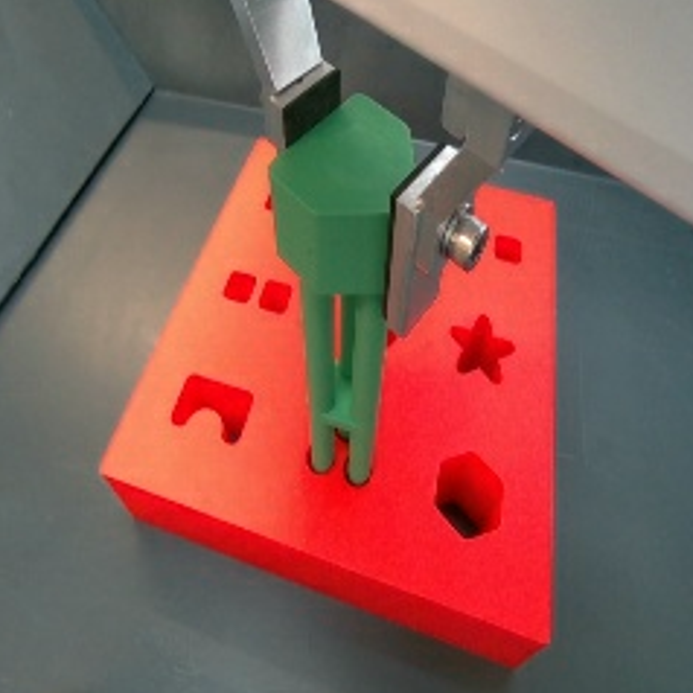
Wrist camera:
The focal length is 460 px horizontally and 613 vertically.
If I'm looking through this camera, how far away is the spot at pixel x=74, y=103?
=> roughly 41.1 cm
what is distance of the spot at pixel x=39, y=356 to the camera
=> roughly 32.0 cm
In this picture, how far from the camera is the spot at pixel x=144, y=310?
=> roughly 34.1 cm
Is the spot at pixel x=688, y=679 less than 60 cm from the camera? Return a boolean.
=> true
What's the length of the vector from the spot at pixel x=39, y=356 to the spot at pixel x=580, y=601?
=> roughly 37.3 cm
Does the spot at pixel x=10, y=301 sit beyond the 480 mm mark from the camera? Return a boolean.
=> false
